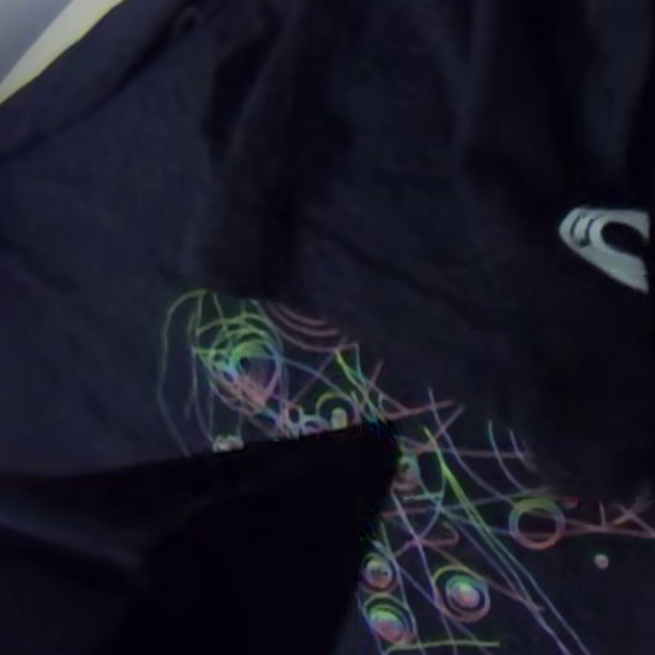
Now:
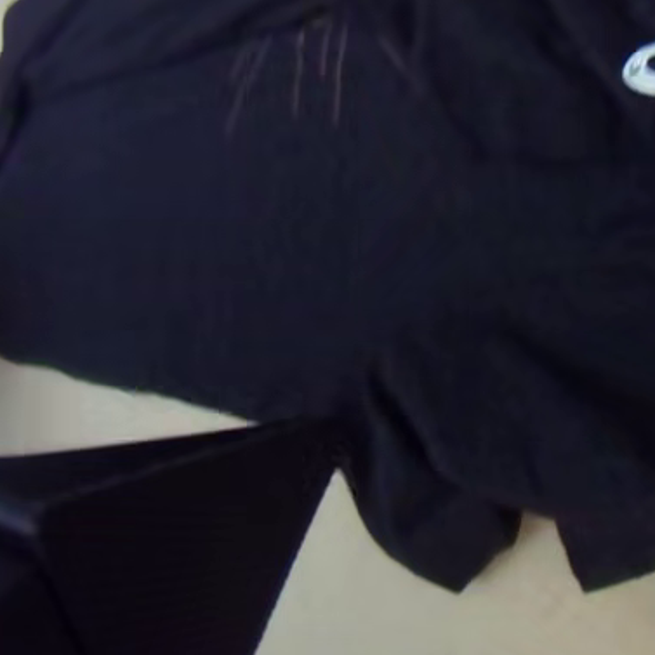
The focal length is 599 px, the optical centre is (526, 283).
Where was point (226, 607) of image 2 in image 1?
on the gripper
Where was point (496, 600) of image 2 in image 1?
out of view
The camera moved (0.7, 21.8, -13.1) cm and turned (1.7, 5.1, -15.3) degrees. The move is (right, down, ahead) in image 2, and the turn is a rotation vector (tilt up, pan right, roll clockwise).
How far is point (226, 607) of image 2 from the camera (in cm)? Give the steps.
In image 1: it moves with the camera, so can't triangulate
Estimated depth ≈ 6.6 cm
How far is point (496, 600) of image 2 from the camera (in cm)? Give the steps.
In image 1: out of view, so can't triangulate
Estimated depth ≈ 23.7 cm
